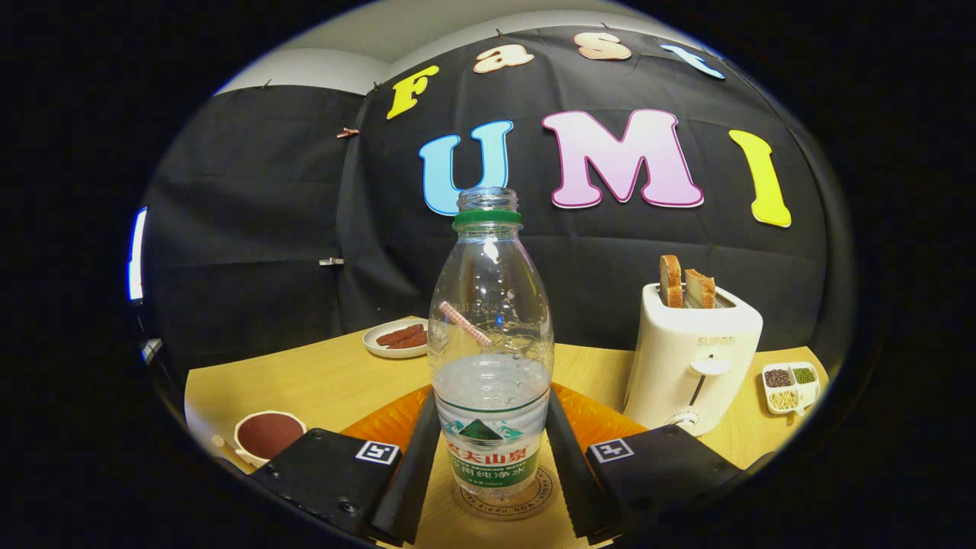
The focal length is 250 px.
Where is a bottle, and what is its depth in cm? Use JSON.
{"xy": [489, 321], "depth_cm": 9.9}
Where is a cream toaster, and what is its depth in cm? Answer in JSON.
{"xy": [696, 341], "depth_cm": 14.1}
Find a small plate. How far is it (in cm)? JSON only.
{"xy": [391, 353], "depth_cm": 44.0}
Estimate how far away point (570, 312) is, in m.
0.521
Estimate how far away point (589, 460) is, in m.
0.061
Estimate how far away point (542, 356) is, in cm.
10.4
